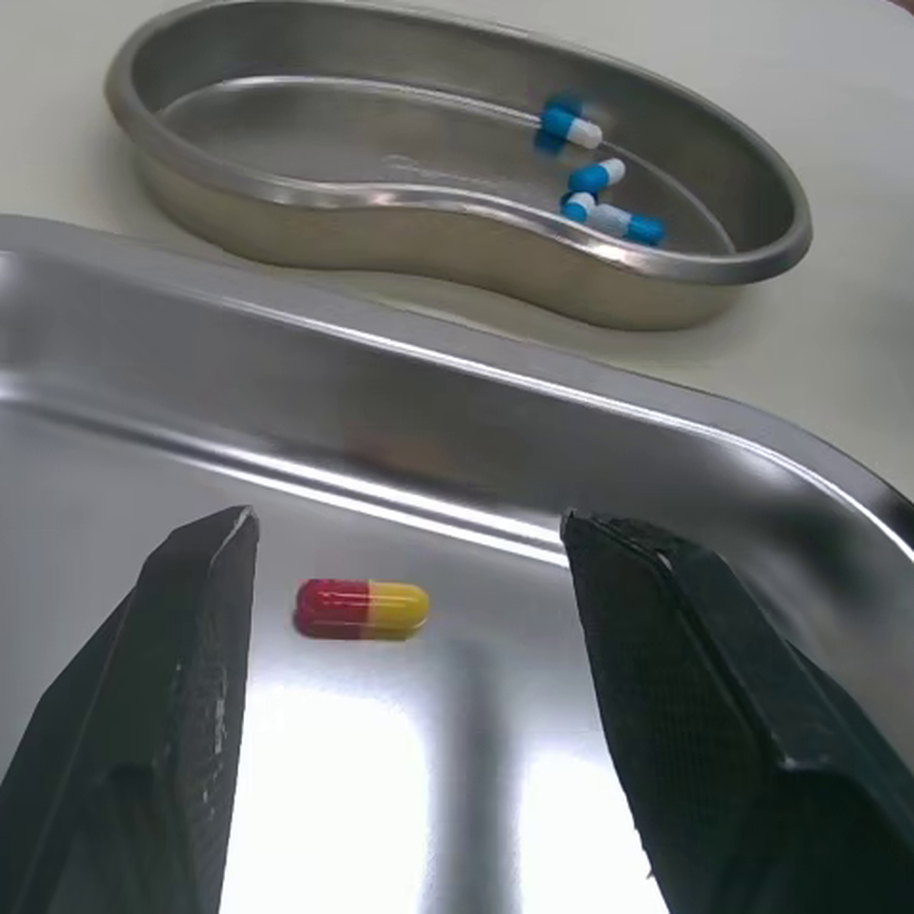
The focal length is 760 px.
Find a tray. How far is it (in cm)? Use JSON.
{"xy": [313, 134], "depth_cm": 21.8}
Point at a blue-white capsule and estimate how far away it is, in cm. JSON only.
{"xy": [593, 179], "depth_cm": 21.5}
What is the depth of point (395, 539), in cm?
13.3
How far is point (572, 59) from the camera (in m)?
0.232
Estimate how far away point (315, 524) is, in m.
0.132
